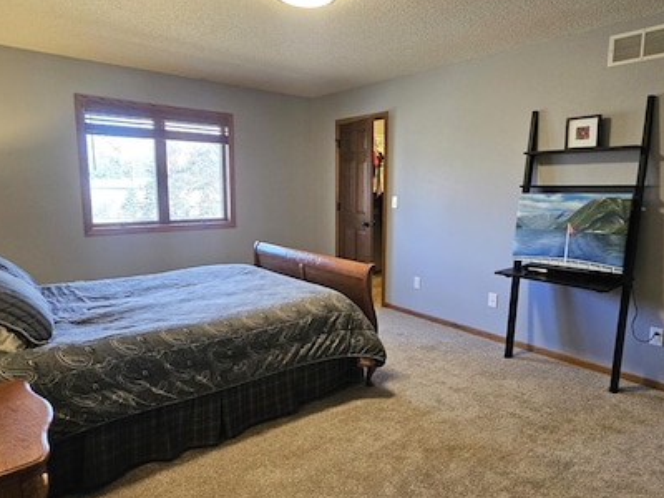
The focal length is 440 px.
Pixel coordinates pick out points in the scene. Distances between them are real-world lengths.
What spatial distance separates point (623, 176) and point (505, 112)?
3.41 feet

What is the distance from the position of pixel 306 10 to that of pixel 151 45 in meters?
1.46

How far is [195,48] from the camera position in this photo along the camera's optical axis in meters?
3.61

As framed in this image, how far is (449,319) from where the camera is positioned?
413cm

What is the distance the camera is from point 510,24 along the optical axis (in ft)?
9.50

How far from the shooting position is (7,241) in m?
3.86

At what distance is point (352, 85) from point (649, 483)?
164 inches

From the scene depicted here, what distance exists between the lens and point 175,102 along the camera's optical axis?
451cm

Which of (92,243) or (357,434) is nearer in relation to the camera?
(357,434)

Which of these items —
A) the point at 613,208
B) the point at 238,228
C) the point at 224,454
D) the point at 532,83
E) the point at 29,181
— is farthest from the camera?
the point at 238,228

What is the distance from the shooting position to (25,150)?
3.86 metres

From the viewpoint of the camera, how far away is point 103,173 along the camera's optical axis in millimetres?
4280

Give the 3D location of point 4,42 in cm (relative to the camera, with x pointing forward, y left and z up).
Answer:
(362, 253, 161)

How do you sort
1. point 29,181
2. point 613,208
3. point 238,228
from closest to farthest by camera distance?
1. point 613,208
2. point 29,181
3. point 238,228

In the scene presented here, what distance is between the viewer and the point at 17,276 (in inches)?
95.8

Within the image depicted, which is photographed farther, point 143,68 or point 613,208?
point 143,68

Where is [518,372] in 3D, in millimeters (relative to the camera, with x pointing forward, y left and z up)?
(3058, -1333, -876)

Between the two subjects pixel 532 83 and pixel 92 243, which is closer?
pixel 532 83

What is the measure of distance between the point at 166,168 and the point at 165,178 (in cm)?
10

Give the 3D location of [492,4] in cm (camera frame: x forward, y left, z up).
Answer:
(258, -97, 147)

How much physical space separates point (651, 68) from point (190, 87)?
157 inches

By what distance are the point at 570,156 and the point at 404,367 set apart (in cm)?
196

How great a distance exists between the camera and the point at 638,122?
275 cm
